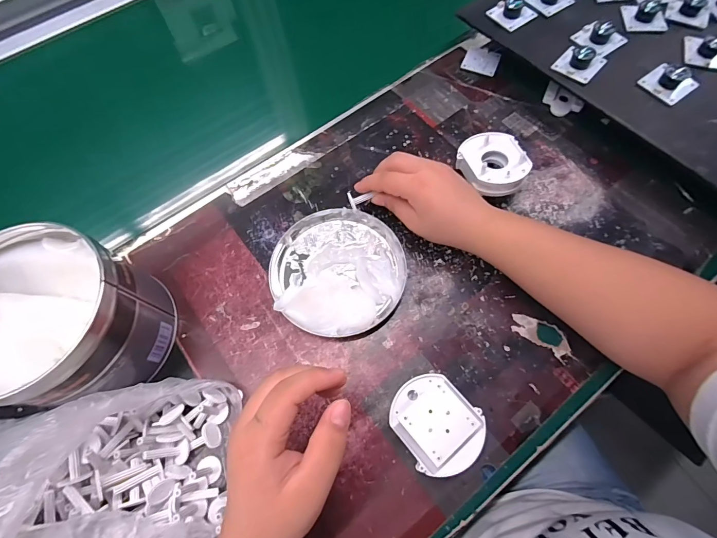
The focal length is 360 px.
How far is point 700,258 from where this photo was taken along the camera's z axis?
34.5 centimetres

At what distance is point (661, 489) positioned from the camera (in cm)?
67.2

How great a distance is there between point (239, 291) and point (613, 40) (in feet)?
1.613

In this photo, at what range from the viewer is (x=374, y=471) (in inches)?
11.32

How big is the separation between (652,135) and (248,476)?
0.456 metres

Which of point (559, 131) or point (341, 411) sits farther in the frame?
point (559, 131)

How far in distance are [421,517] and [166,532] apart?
0.599 ft

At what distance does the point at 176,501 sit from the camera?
274mm

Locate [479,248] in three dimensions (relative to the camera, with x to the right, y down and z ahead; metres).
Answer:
(0.107, -0.018, 0.317)

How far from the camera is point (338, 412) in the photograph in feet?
0.696

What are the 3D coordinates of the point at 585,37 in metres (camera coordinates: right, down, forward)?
(0.256, -0.262, 0.407)

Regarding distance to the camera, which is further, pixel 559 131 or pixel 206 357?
pixel 559 131

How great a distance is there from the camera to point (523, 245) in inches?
11.75

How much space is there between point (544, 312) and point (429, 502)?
187 mm

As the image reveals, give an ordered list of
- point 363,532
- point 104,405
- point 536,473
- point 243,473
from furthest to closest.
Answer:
1. point 536,473
2. point 363,532
3. point 104,405
4. point 243,473

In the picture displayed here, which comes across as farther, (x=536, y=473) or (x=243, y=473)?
(x=536, y=473)

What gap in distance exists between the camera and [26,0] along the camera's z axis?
0.602 m

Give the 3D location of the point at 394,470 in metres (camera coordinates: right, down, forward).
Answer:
(0.029, 0.161, 0.287)

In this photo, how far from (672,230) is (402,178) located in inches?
10.85

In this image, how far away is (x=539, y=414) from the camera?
297 mm

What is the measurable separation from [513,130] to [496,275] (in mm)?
188

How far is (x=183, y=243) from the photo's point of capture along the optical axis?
1.237 feet

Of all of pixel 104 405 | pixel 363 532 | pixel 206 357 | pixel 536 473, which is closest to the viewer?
pixel 104 405
